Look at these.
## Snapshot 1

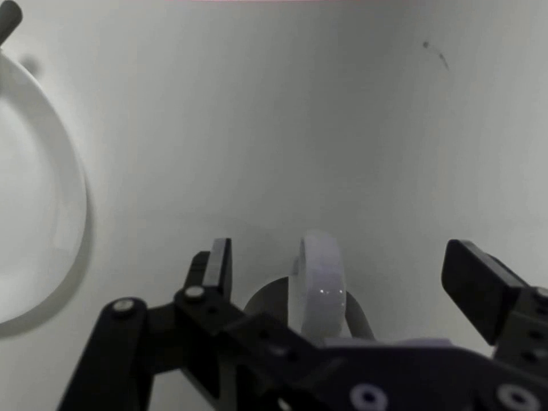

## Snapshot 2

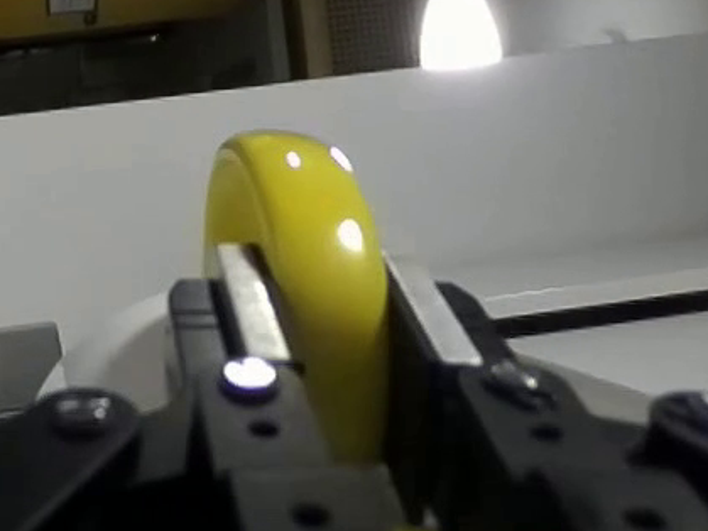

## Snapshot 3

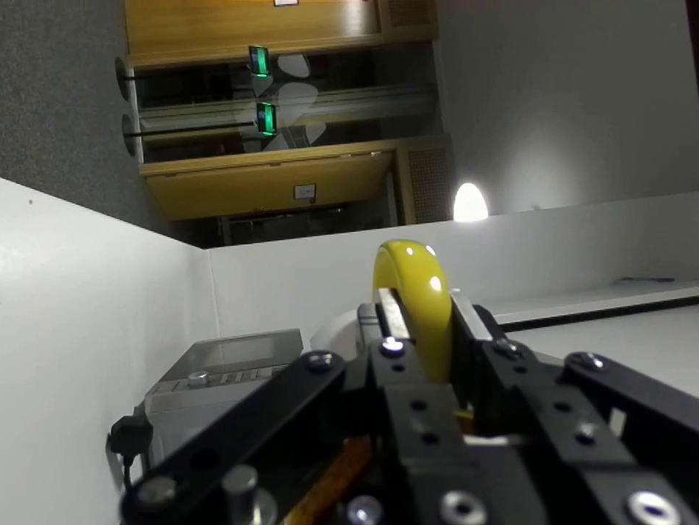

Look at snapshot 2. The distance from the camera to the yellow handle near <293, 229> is 16 centimeters.
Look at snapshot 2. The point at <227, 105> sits 159 centimeters from the camera.
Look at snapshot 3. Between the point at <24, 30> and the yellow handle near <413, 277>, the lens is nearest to the yellow handle near <413, 277>.
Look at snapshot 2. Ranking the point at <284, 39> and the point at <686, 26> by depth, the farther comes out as the point at <284, 39>.
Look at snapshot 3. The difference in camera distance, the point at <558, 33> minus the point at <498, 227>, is 105 centimeters.
